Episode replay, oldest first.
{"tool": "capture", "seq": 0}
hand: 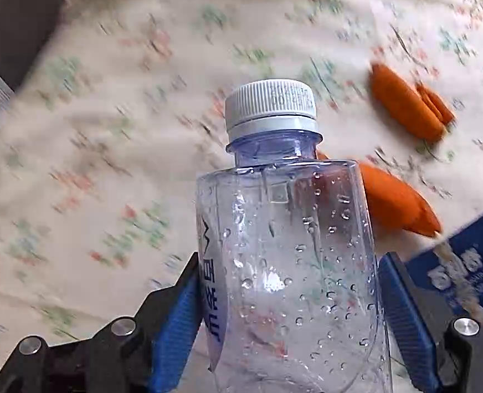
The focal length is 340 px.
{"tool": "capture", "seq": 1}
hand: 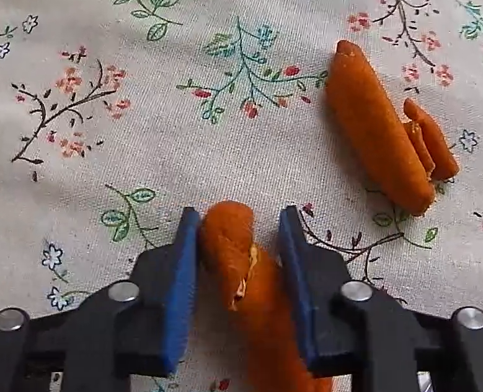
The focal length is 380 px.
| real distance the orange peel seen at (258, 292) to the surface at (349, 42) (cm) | 9.8 |
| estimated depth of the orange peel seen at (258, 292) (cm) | 10.9 |
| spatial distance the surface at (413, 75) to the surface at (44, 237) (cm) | 15.8 |
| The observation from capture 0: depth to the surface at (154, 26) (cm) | 25.2 |
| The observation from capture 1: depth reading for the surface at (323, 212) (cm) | 13.2 |
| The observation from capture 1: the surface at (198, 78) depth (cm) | 13.8 |
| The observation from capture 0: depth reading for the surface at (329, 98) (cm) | 21.4 |
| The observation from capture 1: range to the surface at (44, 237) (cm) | 12.5 |
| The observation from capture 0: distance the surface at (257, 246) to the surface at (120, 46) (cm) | 23.1 |
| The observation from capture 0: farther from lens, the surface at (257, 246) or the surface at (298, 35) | surface at (298, 35) |
